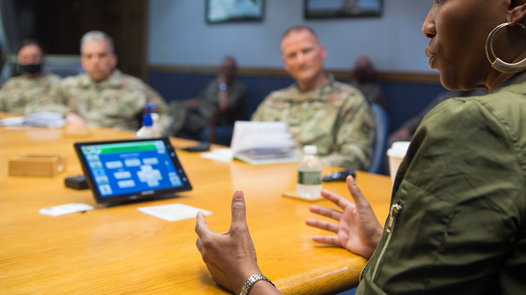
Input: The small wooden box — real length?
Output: about 0.21 m
